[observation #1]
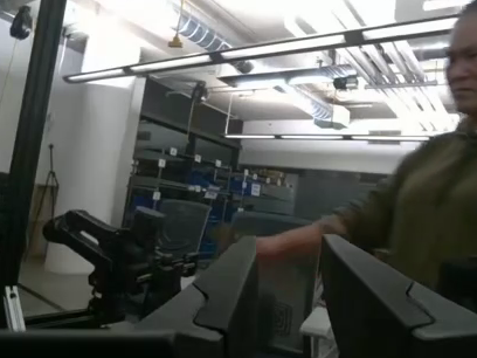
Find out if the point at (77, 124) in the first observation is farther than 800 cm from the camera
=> nope
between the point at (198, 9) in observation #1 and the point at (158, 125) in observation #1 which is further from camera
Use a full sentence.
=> From the camera's viewpoint, the farther of the point at (198, 9) in observation #1 and the point at (158, 125) in observation #1 is the point at (158, 125) in observation #1.
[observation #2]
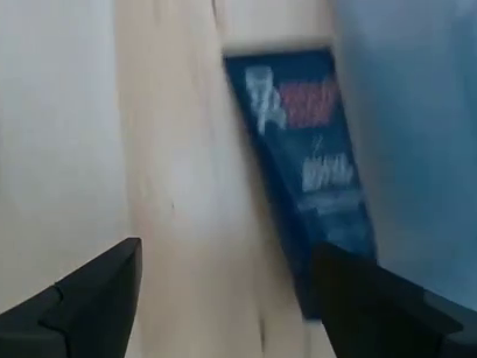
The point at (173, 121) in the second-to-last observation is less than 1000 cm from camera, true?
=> yep
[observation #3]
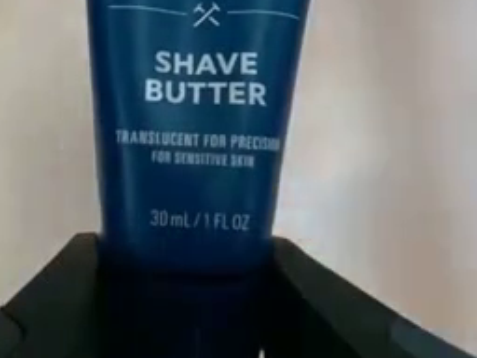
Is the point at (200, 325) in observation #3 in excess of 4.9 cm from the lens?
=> yep
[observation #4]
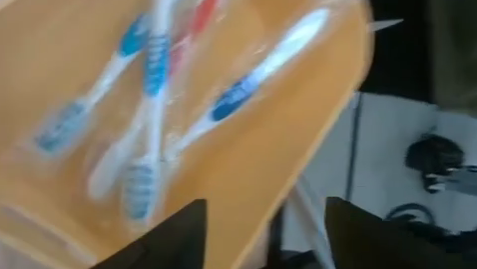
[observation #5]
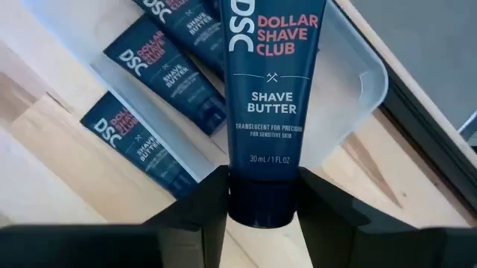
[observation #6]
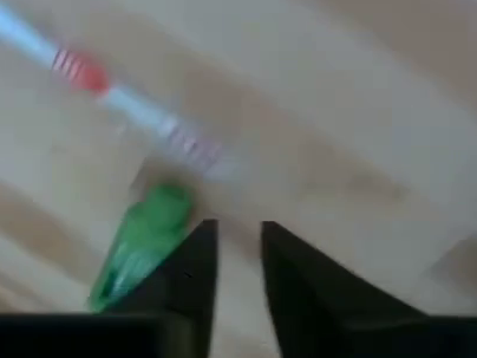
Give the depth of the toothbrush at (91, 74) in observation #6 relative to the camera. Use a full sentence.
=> The toothbrush at (91, 74) in observation #6 lies at roughly 19 cm from the camera.
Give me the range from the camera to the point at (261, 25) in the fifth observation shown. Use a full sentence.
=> The image puts the point at (261, 25) in the fifth observation shown at a depth of 7 cm.
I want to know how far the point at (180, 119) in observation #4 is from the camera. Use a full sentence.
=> The point at (180, 119) in observation #4 appears at a camera distance of 21 cm.
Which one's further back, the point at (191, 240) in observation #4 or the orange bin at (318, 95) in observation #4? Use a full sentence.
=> When the point at (191, 240) in observation #4 and the orange bin at (318, 95) in observation #4 are compared by camera distance, the farther is the orange bin at (318, 95) in observation #4.
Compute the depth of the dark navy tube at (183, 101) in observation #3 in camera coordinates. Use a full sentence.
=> The z-distance from the camera to the dark navy tube at (183, 101) in observation #3 is 8 cm.
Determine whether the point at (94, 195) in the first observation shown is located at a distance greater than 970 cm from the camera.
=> nope
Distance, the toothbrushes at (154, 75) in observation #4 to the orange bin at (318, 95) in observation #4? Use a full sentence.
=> The Euclidean distance from the toothbrushes at (154, 75) in observation #4 to the orange bin at (318, 95) in observation #4 measures 9 cm.
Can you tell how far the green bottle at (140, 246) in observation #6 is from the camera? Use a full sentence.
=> Relative to the camera, the green bottle at (140, 246) in observation #6 sits at a depth of 19 cm.
